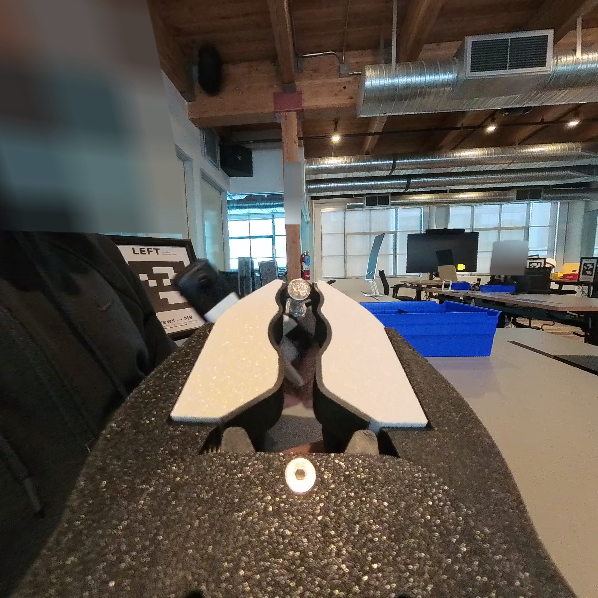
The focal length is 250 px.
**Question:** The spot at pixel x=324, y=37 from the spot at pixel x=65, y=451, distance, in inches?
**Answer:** I'd say 150.4 in.

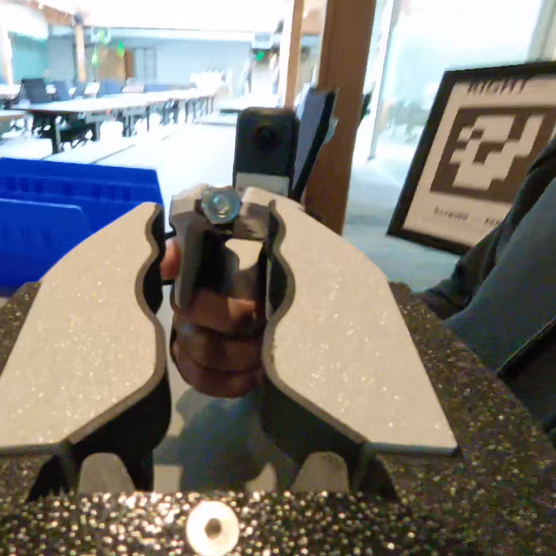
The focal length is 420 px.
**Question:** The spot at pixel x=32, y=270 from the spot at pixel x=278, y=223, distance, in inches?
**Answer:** I'd say 15.6 in.

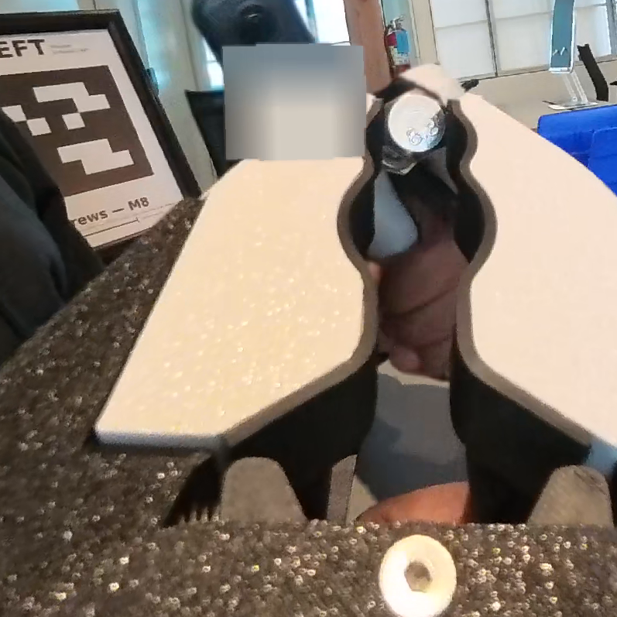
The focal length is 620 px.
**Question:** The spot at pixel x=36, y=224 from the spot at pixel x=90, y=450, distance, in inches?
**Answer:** I'd say 11.6 in.

